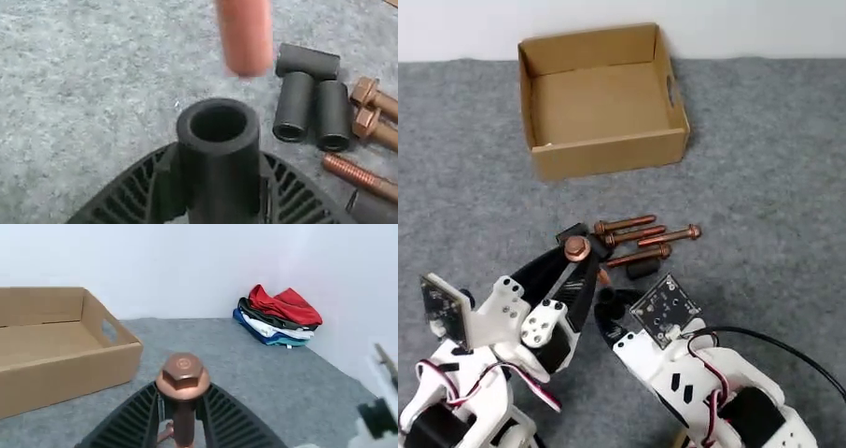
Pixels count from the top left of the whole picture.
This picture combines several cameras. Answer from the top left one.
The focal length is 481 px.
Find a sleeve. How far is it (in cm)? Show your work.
Pixel: (216, 195)
Opposite edges: (185, 176), (258, 173)
Apparent size = √((258 - 185)² + (176 - 173)²) = 73 px
True size ≈ 1.8 cm
Depth = focal length · true size / apparent size = 481 · 1.8 / 73 = 11.9 cm
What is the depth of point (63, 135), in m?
0.24
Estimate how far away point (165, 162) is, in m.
0.12
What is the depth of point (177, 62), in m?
0.28
